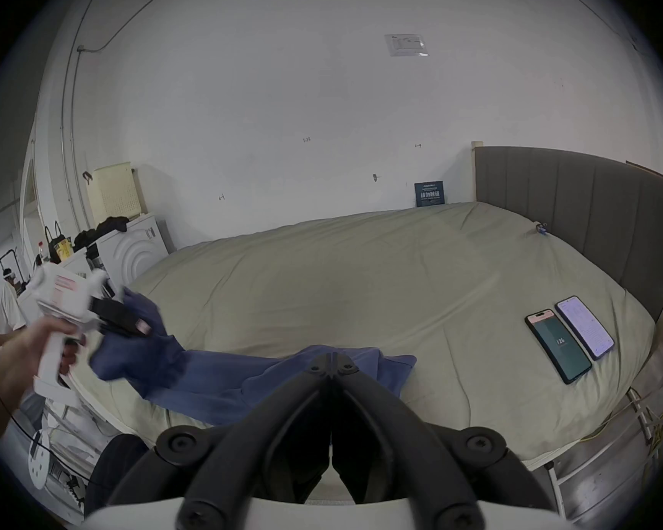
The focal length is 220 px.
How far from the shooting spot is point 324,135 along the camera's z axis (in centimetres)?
106.7

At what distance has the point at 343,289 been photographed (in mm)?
523

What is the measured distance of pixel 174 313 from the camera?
0.560 m

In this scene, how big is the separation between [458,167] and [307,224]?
0.943 m

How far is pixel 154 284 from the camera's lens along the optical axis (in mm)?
813

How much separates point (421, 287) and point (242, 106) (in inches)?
53.58

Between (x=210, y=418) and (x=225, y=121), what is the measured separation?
1464 millimetres

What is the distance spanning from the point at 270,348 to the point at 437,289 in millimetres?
374

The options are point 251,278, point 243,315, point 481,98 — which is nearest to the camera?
point 243,315

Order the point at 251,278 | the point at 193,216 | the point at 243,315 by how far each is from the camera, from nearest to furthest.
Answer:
the point at 243,315, the point at 251,278, the point at 193,216

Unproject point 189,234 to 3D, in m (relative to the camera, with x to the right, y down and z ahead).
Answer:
(-1.102, -0.239, 1.438)

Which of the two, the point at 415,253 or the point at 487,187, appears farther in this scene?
the point at 487,187

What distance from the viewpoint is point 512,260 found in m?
0.443

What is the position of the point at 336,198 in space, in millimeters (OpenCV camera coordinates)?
(30, -390, 1225)

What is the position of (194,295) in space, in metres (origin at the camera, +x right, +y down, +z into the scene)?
(-0.470, 0.105, 0.643)

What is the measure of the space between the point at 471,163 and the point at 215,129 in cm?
159.3

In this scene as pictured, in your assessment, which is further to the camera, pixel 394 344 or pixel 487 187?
pixel 487 187

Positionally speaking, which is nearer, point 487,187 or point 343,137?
point 487,187

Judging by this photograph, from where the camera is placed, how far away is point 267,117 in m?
1.037

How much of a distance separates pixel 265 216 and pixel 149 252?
911mm

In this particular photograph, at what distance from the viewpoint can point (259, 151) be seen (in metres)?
1.135

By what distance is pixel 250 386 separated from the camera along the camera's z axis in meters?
0.269

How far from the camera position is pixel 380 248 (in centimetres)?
67.8
